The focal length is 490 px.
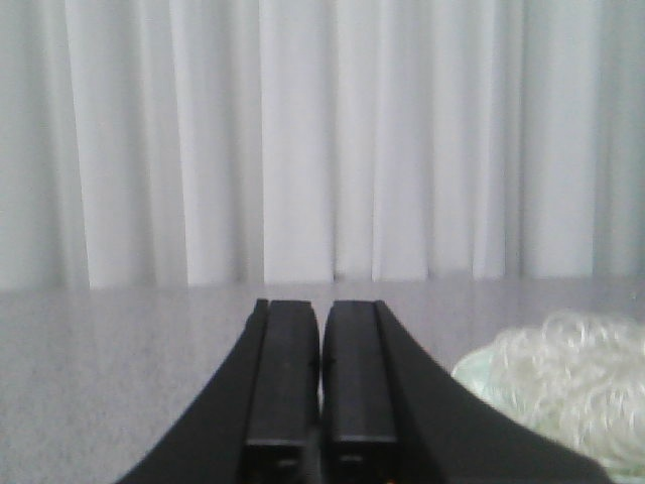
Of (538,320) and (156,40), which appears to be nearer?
(538,320)

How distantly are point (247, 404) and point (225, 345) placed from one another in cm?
44.7

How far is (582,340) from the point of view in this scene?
0.332 meters

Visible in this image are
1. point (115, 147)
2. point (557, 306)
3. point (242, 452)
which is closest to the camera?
point (242, 452)

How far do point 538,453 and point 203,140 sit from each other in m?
0.712

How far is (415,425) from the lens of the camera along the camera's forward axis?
0.069 metres

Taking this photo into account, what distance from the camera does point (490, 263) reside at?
0.729 meters

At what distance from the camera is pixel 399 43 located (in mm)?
683

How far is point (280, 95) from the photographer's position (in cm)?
70.8

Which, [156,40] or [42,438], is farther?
[156,40]

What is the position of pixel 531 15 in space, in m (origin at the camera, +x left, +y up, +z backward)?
(-0.292, 0.286, -0.700)

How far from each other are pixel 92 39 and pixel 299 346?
74.3cm

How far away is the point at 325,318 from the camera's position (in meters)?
0.576

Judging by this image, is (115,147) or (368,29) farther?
(115,147)

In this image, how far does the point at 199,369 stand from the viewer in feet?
1.469

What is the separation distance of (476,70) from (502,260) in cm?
27.7

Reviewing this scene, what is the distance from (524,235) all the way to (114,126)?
2.088 feet

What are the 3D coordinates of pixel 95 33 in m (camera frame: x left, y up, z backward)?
(0.322, 0.262, -0.703)

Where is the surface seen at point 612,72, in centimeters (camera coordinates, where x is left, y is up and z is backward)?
(-40.8, 20.9, -70.5)

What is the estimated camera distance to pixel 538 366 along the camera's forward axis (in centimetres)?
33.9

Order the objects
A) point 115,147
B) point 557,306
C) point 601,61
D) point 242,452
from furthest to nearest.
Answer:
point 115,147, point 601,61, point 557,306, point 242,452

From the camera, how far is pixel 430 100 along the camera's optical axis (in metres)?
0.717

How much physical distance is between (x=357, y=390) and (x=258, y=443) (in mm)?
21
